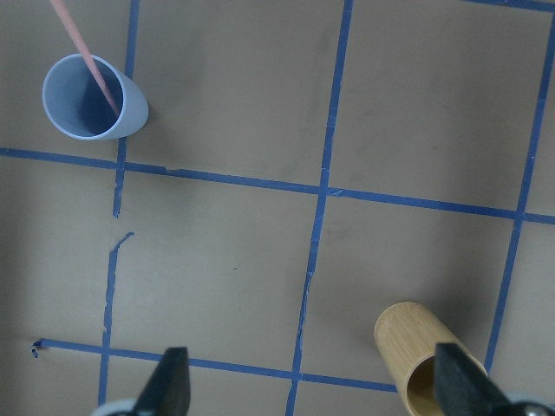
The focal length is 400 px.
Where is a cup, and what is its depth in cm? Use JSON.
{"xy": [75, 104], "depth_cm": 42.2}
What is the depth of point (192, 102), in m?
0.472
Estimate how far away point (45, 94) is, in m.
0.372
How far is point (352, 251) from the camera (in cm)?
49.0
